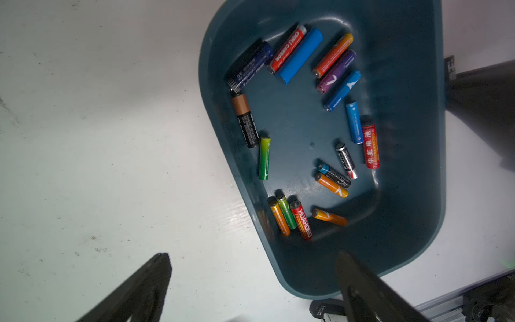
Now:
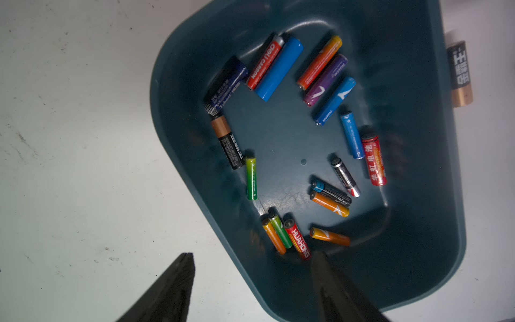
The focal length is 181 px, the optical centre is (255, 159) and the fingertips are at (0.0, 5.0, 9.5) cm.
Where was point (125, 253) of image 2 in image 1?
[116, 243]
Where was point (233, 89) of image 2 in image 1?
[257, 69]
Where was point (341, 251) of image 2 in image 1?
[337, 230]
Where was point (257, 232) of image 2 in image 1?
[266, 213]
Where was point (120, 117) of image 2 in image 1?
[131, 88]
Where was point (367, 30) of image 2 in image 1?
[375, 30]
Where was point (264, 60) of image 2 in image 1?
[288, 45]
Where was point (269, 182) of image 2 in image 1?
[279, 163]
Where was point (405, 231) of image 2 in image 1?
[393, 209]
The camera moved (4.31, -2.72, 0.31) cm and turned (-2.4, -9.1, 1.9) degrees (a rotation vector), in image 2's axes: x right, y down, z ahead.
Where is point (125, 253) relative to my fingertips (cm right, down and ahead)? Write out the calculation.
In image 1: (116, 243)
Lens distortion: small
Corrected for the turn = (116, 243) rotated by (2.4, 9.1, -1.9) degrees = (161, 230)
Disparity in x = 161 − 125 = 36 px
Pixels from centre = 161 − 255 = -94 px
Depth = (focal length × move right − pixels from centre × move ahead) ÷ disparity = (181 × 4.31 − (-94) × 0.31) ÷ 36 = (780.11 − (-29.14)) ÷ 36 = 809.25 ÷ 36 = 22.5 cm
Right of the camera ≈ -16.3 cm
Down from the camera ≈ 11.1 cm
Offset = (right, down, depth) − fingertips = (-16.3, 11.1, 22.5) − (0.0, 5.0, 9.5) = (-16.3, 6.1, 13.0) cm
Is that point where the fingertips would close? no
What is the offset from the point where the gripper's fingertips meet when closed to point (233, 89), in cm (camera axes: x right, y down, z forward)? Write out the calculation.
In image 1: (257, 69)
Lens distortion: small
Corrected for the turn = (257, 69) rotated by (2.4, 9.1, -1.9) degrees = (283, 58)
Disparity in x = 283 − 233 = 50 px
Pixels from centre = 283 − 255 = 28 px
Depth = (focal length × move right − pixels from centre × move ahead) ÷ disparity = (181 × 4.31 − 28 × 0.31) ÷ 50 = (780.11 − 8.68) ÷ 50 = 771.43 ÷ 50 = 15.4 cm
Right of the camera ≈ -1.9 cm
Down from the camera ≈ -5.5 cm
Offset = (right, down, depth) − fingertips = (-1.9, -5.5, 15.4) − (0.0, 5.0, 9.5) = (-1.9, -10.5, 5.9) cm
Is that point where the fingertips would close? no
